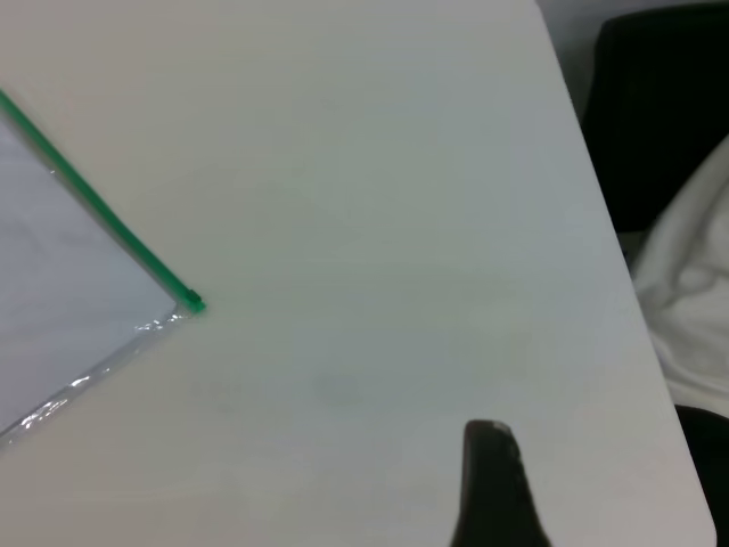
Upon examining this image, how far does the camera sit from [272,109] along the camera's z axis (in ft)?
2.131

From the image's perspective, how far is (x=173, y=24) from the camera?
70.8cm

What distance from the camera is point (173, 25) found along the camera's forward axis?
2.319 ft

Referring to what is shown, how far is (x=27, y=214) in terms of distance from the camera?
571mm

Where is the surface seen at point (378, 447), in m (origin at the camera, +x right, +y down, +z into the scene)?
(0.014, 0.116, 0.480)

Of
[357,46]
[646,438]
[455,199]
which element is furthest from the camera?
[357,46]

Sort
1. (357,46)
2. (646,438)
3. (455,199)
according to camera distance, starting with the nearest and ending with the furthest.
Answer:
(646,438), (455,199), (357,46)

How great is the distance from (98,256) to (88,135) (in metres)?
0.135

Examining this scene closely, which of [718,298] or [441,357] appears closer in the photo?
[441,357]

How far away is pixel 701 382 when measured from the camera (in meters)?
0.692

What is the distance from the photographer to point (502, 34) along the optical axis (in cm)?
72.2

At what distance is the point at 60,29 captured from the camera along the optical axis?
2.285 feet

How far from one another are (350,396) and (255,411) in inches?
2.68

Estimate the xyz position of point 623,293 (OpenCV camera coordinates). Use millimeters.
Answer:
(212, 11, 558)

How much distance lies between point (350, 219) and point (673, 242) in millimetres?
396

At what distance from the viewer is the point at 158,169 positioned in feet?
1.983

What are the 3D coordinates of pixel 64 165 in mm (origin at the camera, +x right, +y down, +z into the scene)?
(-253, -98, 601)

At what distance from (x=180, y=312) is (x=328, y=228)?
139 mm

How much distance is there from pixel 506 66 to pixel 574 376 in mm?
337

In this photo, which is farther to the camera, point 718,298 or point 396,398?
point 718,298

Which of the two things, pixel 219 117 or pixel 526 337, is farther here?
pixel 219 117

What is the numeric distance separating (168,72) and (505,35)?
1.123 ft

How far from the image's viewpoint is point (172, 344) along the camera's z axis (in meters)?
0.516
